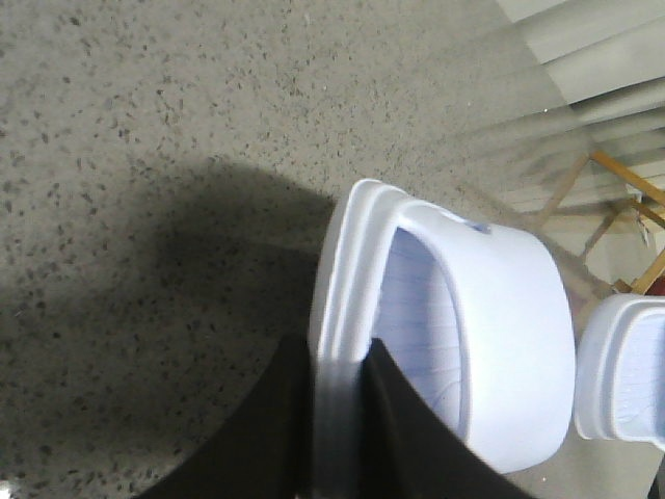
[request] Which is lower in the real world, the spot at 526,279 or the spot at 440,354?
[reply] The spot at 440,354.
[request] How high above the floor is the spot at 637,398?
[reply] 0.094 m.
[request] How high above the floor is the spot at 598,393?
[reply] 0.076 m.
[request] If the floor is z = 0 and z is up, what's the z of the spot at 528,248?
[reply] 0.095 m.
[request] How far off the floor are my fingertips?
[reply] 0.070 m.
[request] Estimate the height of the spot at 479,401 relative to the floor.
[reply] 0.088 m.
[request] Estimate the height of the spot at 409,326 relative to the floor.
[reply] 0.064 m.
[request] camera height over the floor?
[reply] 0.142 m.
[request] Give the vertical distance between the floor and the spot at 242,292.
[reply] 0.000 m.
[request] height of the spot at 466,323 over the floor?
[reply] 0.089 m.
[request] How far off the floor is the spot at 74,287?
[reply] 0.000 m.
